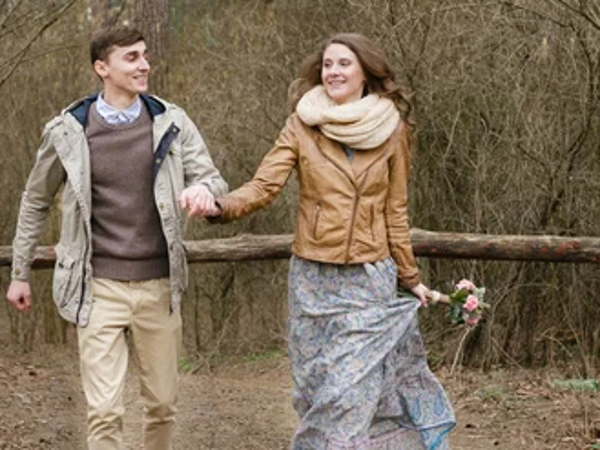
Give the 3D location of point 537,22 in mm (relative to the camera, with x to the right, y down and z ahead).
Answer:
(1817, -1553, 9473)

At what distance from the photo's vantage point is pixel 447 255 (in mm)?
7803

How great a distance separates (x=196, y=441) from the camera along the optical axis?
8084 mm

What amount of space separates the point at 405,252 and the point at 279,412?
3904mm

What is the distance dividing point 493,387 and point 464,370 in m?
0.97

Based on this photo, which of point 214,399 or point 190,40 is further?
point 190,40

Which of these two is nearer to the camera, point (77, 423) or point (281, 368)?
point (77, 423)

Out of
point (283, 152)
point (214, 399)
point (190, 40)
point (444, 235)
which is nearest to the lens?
point (283, 152)

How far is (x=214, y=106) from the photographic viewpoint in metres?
12.5

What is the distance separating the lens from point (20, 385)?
10.1m

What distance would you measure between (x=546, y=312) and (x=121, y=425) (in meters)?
5.87

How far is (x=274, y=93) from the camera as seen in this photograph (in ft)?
39.2

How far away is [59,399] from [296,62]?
4.06 m

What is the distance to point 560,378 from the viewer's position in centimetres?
947

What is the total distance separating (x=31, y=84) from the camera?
12.9 metres

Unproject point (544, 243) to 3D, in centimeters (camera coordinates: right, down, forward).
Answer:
(151, 11, 762)

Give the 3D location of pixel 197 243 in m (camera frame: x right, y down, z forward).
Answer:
(-0.70, 0.13, 8.34)

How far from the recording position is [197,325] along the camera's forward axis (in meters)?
13.0

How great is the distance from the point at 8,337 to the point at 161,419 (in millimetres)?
10376

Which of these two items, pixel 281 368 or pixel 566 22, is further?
pixel 281 368

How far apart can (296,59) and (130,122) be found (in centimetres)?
656

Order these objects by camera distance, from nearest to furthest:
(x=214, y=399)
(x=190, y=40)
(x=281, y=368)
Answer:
(x=214, y=399) → (x=281, y=368) → (x=190, y=40)

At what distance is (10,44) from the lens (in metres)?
12.5
